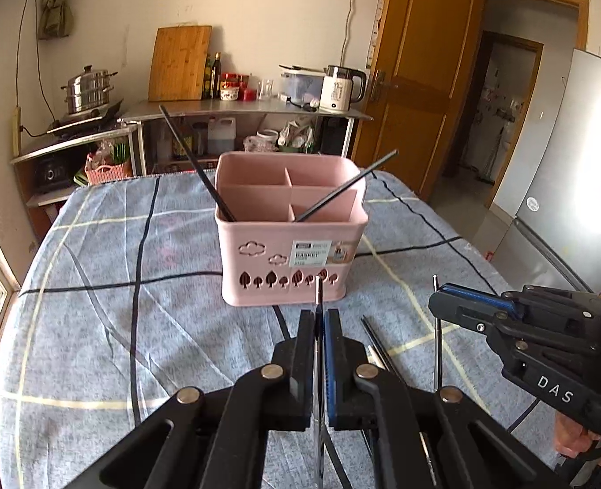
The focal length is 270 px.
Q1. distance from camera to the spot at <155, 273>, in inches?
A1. 12.0

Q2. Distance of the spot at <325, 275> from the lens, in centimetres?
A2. 29.6

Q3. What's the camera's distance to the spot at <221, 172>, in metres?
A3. 0.259

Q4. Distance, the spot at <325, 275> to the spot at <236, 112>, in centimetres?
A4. 101.5

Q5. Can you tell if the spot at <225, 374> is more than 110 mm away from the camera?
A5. Yep.

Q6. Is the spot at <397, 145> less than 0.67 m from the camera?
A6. Nope.

